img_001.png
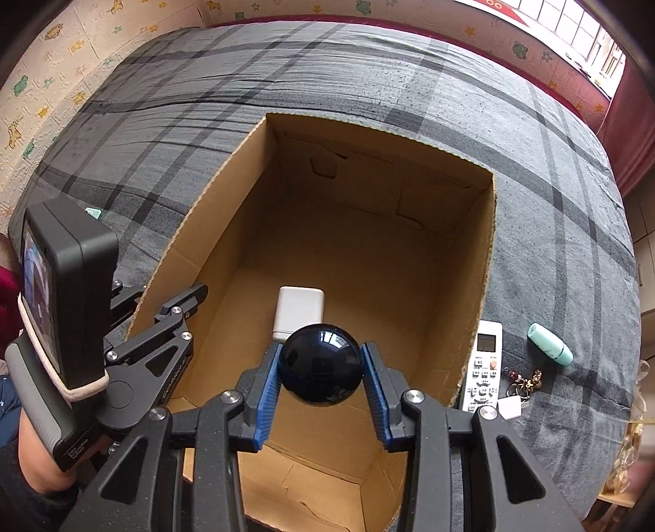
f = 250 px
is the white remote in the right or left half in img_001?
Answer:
Right
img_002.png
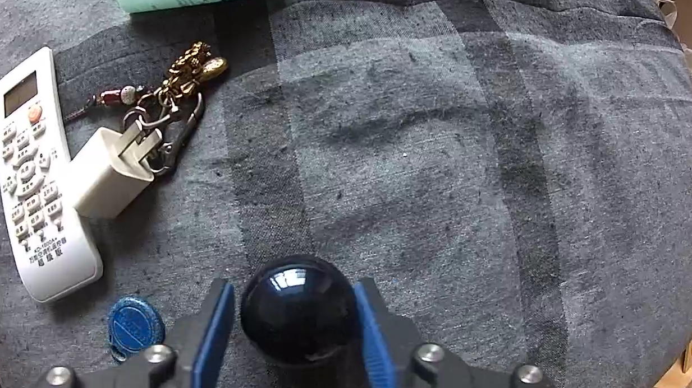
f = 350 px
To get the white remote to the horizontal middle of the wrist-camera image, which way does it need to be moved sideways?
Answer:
Right
